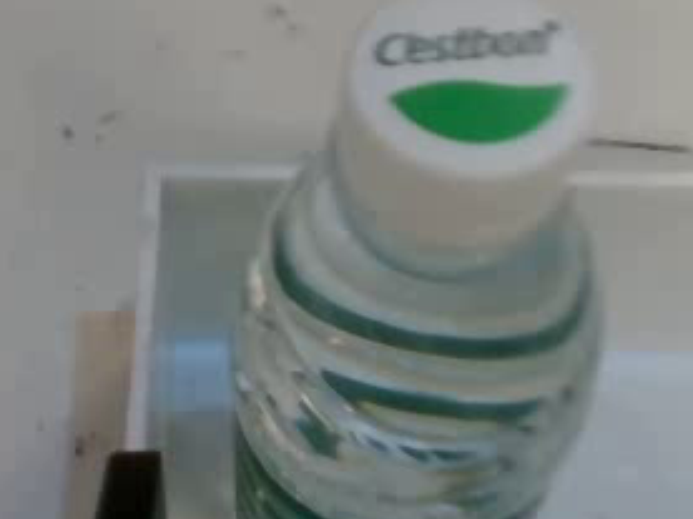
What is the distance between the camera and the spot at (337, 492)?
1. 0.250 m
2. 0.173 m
1. 0.250 m

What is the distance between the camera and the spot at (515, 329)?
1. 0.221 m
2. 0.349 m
1. 0.221 m

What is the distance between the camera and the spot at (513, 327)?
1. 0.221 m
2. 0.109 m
1. 0.221 m

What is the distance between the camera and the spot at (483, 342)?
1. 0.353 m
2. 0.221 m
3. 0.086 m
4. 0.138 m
2. 0.221 m

